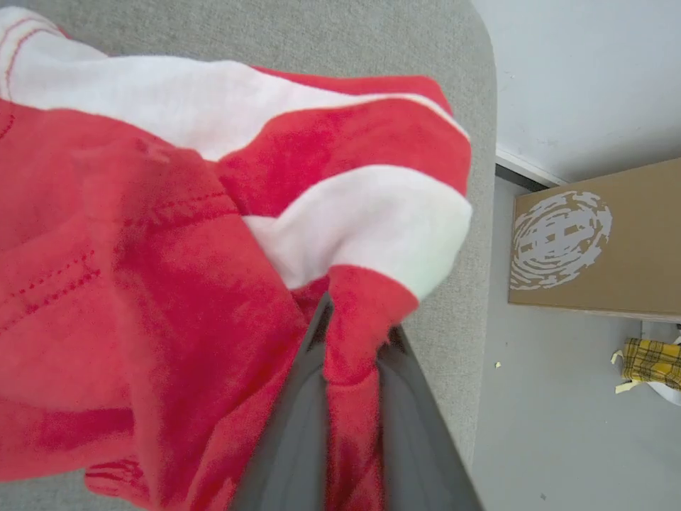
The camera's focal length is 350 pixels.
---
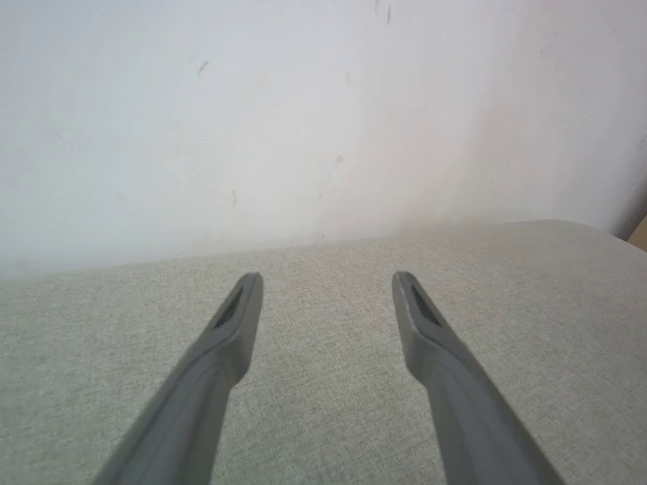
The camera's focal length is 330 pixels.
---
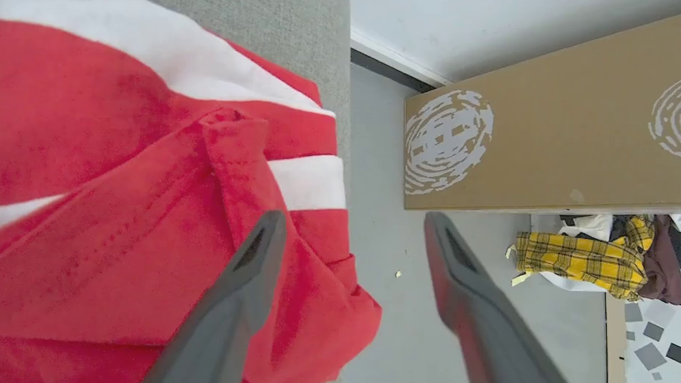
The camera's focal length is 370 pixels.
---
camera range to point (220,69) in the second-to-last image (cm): 30
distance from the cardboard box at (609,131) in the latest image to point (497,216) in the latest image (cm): 46
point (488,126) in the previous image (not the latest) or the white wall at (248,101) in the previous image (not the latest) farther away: point (488,126) in the previous image (not the latest)
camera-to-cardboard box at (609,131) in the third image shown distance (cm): 49
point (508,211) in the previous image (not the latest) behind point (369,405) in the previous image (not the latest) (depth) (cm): 43
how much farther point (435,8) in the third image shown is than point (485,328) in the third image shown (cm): 44
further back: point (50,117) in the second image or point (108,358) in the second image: point (50,117) in the second image
